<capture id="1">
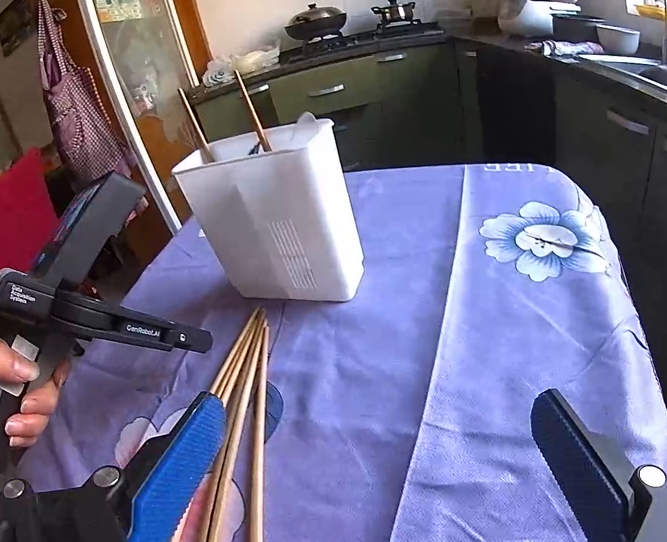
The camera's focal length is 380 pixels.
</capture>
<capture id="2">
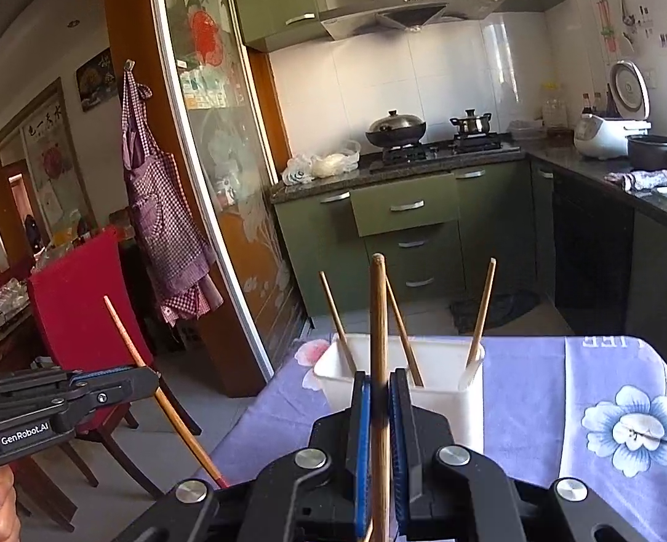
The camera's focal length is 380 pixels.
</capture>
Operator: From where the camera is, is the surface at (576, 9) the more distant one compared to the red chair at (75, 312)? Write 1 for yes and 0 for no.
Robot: 1
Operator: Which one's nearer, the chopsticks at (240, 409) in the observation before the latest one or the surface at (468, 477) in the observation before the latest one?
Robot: surface at (468, 477) in the observation before the latest one
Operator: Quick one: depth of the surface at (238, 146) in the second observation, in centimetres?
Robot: 165.2
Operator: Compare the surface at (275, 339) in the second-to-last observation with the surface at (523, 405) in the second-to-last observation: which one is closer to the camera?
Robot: surface at (523, 405) in the second-to-last observation
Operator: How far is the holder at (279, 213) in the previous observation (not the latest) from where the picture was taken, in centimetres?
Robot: 30.3
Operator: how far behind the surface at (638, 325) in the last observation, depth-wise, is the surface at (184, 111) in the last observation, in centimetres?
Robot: 33.3
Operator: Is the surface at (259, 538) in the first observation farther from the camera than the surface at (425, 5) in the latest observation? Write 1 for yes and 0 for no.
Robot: 0
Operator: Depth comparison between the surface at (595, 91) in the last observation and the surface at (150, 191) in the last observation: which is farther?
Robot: surface at (595, 91) in the last observation
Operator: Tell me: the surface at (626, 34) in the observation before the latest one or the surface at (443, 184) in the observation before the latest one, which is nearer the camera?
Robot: surface at (443, 184) in the observation before the latest one
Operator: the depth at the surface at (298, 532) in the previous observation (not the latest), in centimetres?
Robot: 20.1
